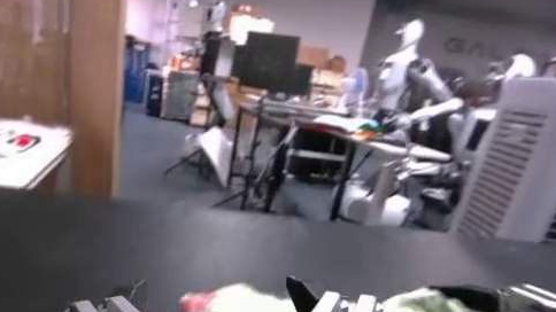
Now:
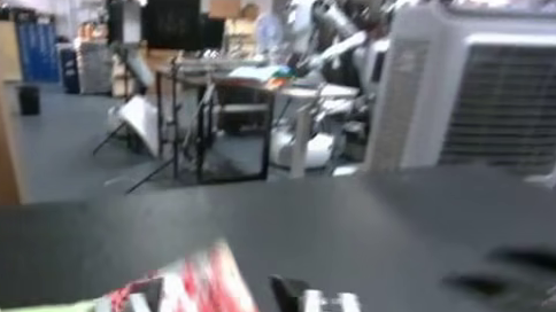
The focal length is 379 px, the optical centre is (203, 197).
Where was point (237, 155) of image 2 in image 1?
[304, 201]
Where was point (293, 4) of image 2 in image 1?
[388, 61]
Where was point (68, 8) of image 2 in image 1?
[164, 39]
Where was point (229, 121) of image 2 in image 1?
[300, 166]
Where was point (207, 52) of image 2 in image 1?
[291, 96]
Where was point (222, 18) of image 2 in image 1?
[311, 66]
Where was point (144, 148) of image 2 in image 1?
[214, 177]
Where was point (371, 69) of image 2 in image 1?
[468, 136]
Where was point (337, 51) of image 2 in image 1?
[428, 113]
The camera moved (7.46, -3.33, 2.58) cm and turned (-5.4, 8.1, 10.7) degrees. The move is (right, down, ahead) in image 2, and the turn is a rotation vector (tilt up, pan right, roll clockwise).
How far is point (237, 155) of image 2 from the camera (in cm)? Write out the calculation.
Match in image 1: (304, 201)
Lens distortion: small
Corrected for the turn = (304, 201) rotated by (5.4, -8.1, -10.7) degrees = (245, 152)
Disparity in x = 245 - 237 = 8 px, too small to triangulate
Depth by eye ≈ 341.9 cm
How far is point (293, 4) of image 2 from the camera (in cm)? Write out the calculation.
Match in image 1: (388, 61)
Lens distortion: small
Corrected for the turn = (388, 61) rotated by (5.4, -8.1, -10.7) degrees = (301, 0)
Disparity in x = 301 - 293 = 8 px, too small to triangulate
Depth by eye ≈ 273.3 cm
